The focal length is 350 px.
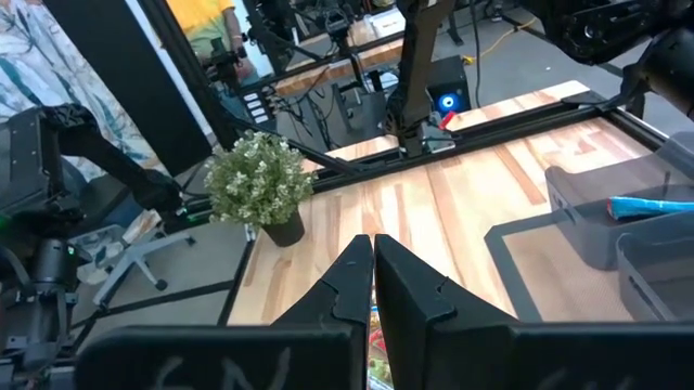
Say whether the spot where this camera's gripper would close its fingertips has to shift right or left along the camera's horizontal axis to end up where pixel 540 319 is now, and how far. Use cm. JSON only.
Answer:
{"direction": "right", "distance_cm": 22.0}

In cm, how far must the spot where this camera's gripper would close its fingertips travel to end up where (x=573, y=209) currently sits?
43.4

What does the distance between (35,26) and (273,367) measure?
11.147 feet

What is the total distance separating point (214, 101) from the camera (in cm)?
67.9

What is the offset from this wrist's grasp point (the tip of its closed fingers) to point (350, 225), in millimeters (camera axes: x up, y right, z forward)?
(-46, 2, 563)

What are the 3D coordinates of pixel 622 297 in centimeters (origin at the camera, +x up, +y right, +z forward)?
(-11.8, 31.0, 38.9)

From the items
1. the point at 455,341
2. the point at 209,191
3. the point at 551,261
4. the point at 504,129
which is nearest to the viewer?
the point at 455,341

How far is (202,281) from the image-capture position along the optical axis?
2082mm

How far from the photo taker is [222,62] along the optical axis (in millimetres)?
1801

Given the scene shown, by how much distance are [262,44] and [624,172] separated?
1664mm

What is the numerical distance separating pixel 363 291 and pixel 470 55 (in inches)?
158.26

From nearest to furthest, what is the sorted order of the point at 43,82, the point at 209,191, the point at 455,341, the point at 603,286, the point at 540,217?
the point at 455,341, the point at 603,286, the point at 540,217, the point at 209,191, the point at 43,82

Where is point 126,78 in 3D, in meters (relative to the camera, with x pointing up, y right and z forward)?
(0.959, -1.844, 2.957)

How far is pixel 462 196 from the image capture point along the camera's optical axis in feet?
2.070

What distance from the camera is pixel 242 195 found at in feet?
1.848

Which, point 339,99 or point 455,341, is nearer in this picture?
point 455,341

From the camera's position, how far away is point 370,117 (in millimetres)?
2643

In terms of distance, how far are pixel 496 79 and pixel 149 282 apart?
10.187 feet

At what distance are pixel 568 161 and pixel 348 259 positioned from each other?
2.155 ft

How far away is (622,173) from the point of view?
1.623 ft

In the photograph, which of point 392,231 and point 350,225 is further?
point 350,225

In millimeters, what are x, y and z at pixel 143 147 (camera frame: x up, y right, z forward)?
(397, -1809, 3162)

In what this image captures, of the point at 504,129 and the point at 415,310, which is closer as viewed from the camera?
the point at 415,310

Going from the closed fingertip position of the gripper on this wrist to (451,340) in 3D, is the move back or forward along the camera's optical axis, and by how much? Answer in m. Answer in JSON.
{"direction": "back", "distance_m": 0.056}

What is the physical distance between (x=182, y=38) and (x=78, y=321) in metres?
2.326

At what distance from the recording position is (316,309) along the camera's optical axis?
0.206ft

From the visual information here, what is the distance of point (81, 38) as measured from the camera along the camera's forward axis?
2.734 meters
